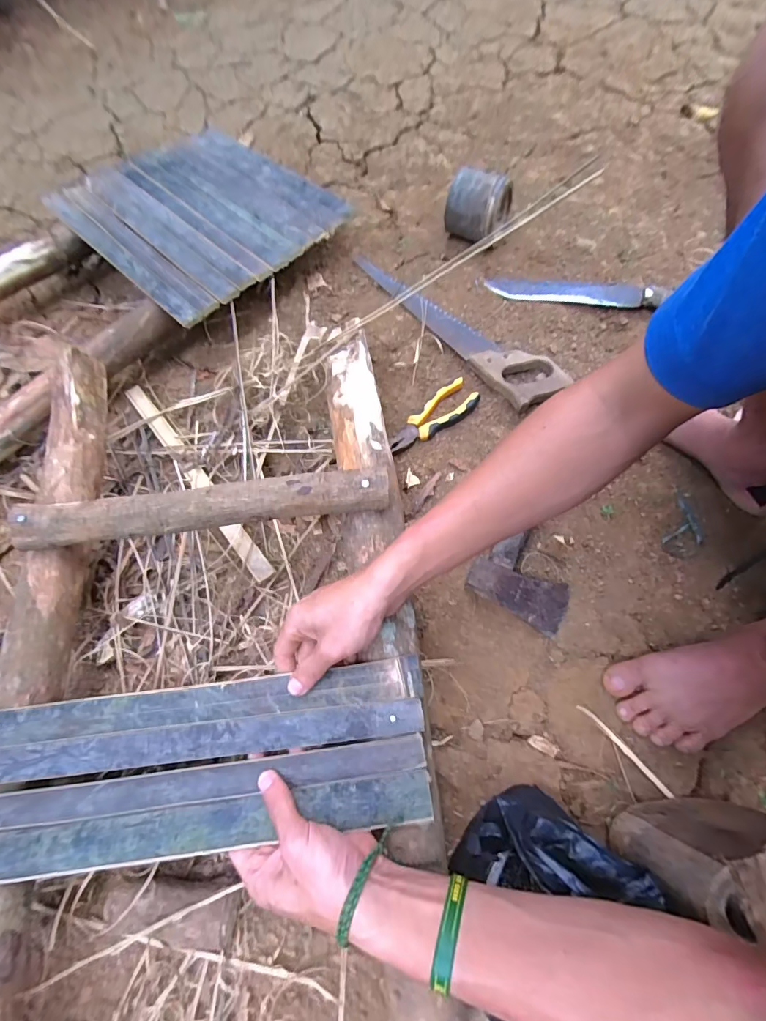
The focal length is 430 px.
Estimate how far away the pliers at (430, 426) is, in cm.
61.2
